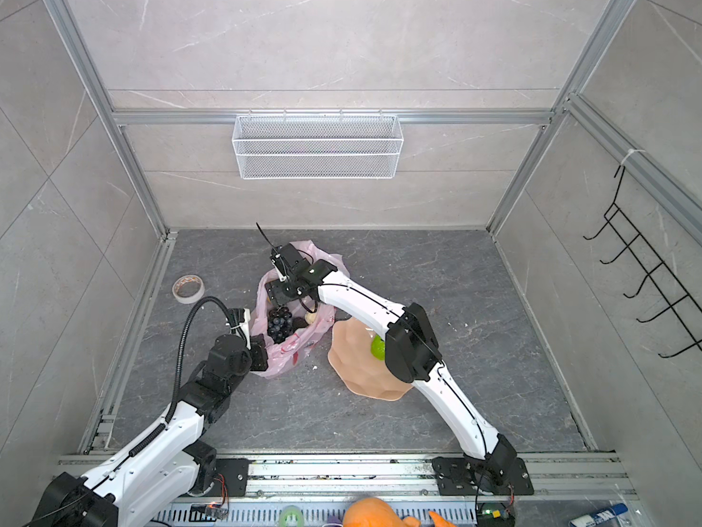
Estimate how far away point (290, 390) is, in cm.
87.6
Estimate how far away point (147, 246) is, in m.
1.171
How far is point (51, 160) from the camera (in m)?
0.744
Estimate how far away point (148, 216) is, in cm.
117.4
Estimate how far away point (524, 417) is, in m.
0.836
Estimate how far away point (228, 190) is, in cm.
113.7
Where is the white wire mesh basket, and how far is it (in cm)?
(266, 151), 95.6 cm
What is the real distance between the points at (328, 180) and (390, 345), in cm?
65.3
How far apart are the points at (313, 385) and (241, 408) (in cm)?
18.7
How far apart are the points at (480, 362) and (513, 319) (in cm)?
18.6
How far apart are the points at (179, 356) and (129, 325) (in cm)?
56.1
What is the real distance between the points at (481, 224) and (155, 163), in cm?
112.6
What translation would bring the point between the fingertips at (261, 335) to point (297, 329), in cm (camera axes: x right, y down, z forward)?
9.0, -1.6, -1.1
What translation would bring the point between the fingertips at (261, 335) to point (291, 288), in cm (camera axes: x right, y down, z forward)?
7.7, -11.9, -3.2
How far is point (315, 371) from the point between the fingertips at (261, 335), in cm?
17.6
